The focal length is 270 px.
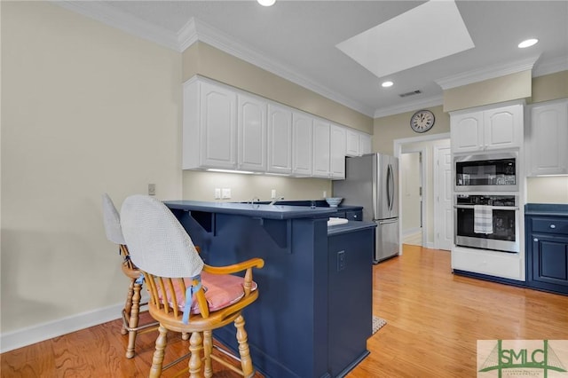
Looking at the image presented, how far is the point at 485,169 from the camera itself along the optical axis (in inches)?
141

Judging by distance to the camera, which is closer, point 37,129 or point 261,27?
point 37,129

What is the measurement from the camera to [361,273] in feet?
6.27

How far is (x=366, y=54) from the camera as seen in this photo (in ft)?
10.9

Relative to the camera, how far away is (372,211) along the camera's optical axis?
14.5ft

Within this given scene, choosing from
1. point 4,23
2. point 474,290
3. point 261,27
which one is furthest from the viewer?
point 474,290

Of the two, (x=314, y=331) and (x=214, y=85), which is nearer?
(x=314, y=331)

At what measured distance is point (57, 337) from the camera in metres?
2.16

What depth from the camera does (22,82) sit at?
81.9 inches

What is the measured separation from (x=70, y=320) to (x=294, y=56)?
3431mm

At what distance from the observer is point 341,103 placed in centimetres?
460

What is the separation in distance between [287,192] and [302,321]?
2.68 m

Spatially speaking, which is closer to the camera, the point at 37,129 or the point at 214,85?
the point at 37,129

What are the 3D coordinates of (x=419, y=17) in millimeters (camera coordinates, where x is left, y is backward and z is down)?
(-1296, -2619, -1645)

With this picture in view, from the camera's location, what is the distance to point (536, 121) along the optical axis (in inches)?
139

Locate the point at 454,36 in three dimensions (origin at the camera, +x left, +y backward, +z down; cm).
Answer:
(-184, -295, -164)

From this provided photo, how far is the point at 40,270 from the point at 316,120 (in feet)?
11.6

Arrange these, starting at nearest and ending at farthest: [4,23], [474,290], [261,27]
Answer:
[4,23] < [261,27] < [474,290]

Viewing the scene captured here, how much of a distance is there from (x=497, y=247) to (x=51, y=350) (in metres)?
4.71

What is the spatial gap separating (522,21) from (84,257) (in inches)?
179

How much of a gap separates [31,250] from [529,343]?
12.7 ft

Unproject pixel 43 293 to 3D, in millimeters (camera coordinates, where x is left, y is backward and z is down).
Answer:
(1889, -2152, 821)

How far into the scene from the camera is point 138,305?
1921mm
